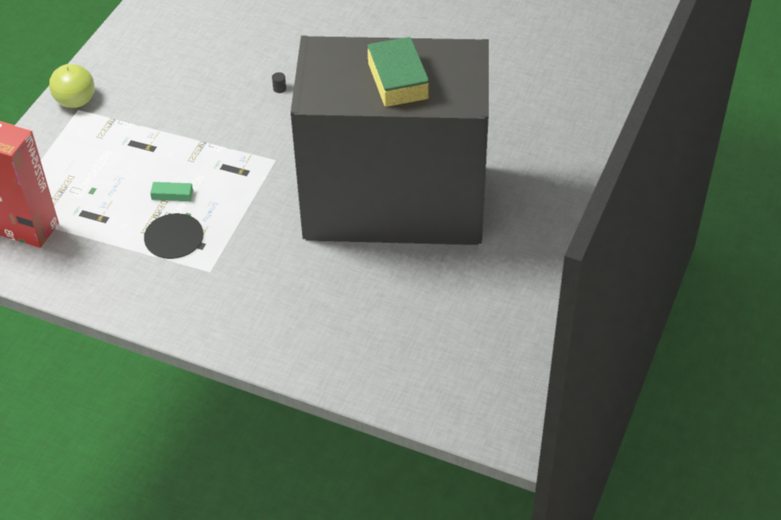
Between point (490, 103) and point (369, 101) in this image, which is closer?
point (369, 101)

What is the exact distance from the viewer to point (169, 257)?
221.6 cm

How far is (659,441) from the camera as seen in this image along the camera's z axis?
2.924 meters

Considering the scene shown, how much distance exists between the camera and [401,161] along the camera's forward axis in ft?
6.857

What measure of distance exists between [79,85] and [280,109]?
35.2 centimetres

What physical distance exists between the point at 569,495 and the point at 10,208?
0.999 meters

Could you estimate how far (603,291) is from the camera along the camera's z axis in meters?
1.824

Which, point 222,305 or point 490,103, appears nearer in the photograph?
point 222,305

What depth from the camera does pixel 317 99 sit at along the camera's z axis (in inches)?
80.58

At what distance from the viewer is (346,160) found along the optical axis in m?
2.094

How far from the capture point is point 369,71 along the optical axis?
2085 mm

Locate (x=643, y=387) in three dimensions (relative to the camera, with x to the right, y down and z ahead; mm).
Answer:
(556, 279, 3017)

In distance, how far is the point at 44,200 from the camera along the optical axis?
220.4 centimetres

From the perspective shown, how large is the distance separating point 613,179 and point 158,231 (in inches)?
35.35

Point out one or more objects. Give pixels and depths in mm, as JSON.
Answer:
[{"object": "coaster", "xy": [173, 236], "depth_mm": 2245}, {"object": "cap", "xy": [279, 82], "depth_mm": 2452}]

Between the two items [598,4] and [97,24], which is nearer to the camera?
[598,4]

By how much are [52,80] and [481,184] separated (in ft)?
2.670

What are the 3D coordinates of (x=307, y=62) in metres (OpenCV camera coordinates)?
(-0.127, -0.301, 2.101)
